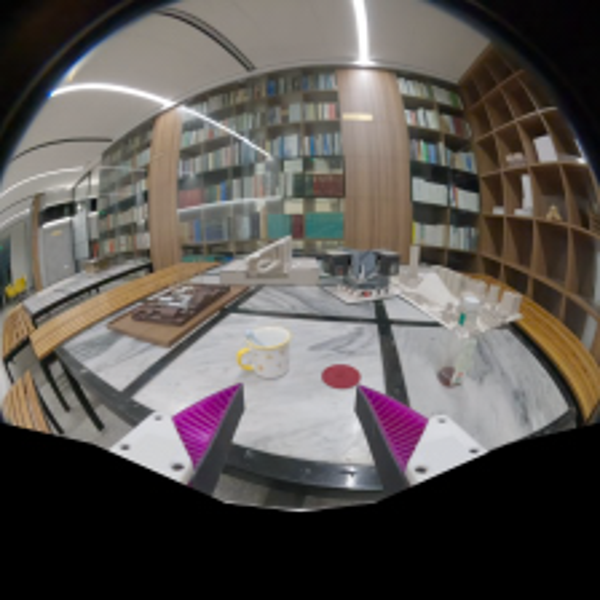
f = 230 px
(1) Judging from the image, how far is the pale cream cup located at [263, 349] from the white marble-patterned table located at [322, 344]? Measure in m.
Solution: 0.23
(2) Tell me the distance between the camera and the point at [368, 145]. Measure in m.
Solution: 2.10
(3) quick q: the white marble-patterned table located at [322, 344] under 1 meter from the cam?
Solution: Yep.
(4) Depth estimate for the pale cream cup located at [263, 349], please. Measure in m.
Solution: 0.48
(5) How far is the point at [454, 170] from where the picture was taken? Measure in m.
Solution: 2.02
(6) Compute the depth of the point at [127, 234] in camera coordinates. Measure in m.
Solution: 3.14
